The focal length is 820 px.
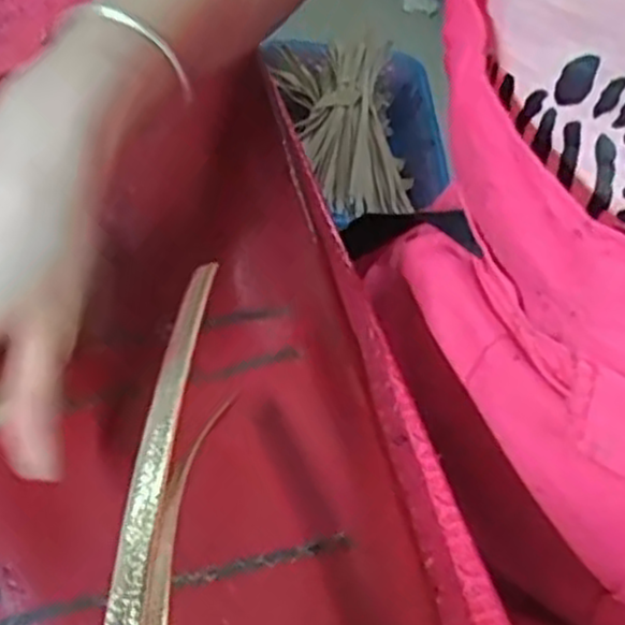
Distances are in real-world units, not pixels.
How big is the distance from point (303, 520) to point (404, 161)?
1003mm

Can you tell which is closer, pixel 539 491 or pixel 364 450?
pixel 364 450

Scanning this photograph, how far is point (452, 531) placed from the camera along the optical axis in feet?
1.033

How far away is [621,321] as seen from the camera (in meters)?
0.248

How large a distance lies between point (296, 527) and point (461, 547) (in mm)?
63

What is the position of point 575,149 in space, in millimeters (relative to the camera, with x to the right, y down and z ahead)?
(77, -48, 246)

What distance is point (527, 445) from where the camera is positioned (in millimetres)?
382

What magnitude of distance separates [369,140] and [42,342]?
3.003 feet

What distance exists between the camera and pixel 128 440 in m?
0.303

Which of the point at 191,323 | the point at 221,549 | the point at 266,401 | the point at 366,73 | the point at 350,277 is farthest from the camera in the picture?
the point at 366,73

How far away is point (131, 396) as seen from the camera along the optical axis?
0.313m

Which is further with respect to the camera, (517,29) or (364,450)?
(364,450)

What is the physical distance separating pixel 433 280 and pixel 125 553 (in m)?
0.241

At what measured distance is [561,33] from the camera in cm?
23.4

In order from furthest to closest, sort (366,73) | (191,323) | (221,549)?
(366,73)
(221,549)
(191,323)

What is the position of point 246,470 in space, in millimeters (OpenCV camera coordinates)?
(-24, 57, 302)

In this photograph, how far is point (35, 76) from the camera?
271mm

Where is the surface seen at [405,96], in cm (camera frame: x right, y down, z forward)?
(14.4, -33.7, 127.7)

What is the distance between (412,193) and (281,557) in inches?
37.77

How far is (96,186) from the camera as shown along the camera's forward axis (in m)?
0.264

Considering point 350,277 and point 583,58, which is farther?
point 350,277

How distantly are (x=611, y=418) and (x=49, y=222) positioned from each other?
20.3cm

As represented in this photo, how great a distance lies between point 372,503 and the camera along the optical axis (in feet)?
0.991
